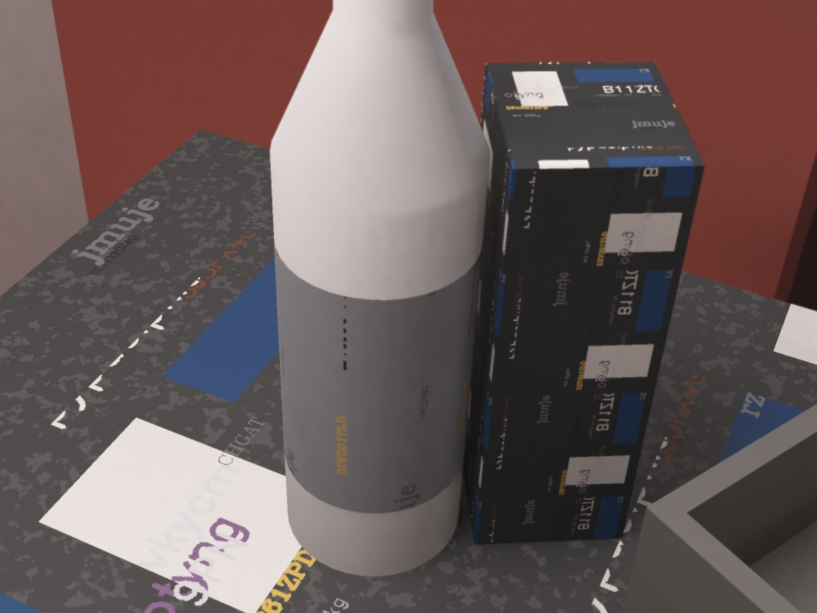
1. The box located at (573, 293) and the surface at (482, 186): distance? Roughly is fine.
56 mm
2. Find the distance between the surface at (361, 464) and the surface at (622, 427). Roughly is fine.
106 mm
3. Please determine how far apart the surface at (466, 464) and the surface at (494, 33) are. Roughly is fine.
2453 mm
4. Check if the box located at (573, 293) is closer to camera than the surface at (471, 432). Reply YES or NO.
YES
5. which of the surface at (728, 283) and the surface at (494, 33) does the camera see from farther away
The surface at (494, 33)
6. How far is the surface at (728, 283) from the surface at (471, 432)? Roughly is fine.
1731 mm
